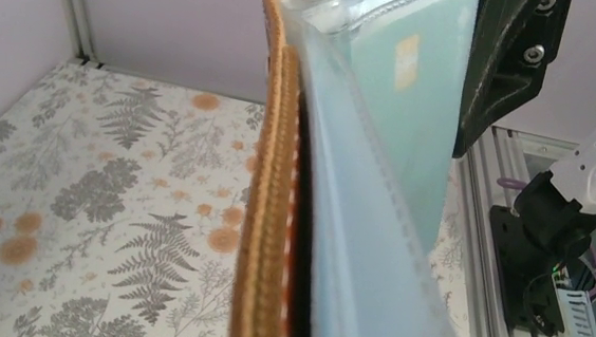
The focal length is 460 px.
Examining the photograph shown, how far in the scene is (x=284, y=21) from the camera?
0.298 ft

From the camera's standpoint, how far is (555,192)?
20.18 inches

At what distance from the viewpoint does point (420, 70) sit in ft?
0.36

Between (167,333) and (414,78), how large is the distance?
0.46 m

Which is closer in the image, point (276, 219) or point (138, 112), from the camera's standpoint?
point (276, 219)

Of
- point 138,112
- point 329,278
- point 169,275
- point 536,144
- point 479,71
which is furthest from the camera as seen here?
point 536,144

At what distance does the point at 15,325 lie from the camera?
18.57 inches

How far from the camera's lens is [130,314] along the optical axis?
0.50 meters

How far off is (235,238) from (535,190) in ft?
1.22

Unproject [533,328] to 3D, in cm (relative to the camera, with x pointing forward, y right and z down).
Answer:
(53.5, 28.4, 19.3)

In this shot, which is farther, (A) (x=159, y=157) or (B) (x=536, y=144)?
(B) (x=536, y=144)

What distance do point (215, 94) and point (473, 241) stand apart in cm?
48.3

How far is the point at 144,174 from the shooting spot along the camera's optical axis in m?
0.65

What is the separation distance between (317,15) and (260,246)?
5.0cm

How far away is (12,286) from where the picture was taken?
0.50m

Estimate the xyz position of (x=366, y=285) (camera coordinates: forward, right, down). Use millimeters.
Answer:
(62, 9, 16)

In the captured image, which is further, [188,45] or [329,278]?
[188,45]

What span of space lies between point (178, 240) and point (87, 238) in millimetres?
108

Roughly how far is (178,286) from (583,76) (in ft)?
2.34

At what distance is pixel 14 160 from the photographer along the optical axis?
63.5cm

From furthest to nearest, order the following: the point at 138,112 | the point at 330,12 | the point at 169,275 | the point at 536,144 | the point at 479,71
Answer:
the point at 536,144 → the point at 138,112 → the point at 169,275 → the point at 479,71 → the point at 330,12

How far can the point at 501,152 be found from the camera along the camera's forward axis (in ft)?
2.58

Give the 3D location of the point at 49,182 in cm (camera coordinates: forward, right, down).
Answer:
(61.4, -33.1, 1.9)
